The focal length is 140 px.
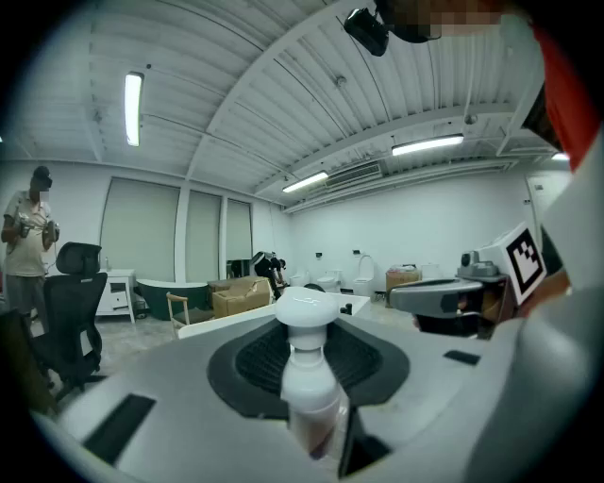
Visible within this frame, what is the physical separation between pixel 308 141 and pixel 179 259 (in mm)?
3242

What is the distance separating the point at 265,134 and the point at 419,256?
373.4cm

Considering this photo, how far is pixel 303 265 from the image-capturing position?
4.368 m

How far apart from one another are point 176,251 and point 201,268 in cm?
66.1

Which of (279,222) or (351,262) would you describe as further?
(279,222)

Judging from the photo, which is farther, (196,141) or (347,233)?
(347,233)

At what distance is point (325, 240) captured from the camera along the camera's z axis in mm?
3968

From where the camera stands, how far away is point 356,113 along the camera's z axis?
149.4 centimetres

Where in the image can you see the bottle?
[307, 369]

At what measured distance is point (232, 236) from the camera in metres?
3.296

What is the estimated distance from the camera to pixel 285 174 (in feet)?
9.198

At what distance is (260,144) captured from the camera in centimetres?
207.0

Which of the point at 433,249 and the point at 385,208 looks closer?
the point at 433,249

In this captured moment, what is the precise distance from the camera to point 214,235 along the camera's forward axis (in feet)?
9.864

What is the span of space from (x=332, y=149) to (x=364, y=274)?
258.7cm

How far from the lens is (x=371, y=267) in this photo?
2908 mm

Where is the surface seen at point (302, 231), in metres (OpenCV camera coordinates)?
(-0.029, -0.307, 4.457)

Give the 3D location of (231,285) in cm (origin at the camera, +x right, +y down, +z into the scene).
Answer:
(-129.6, 79.9, 236.0)
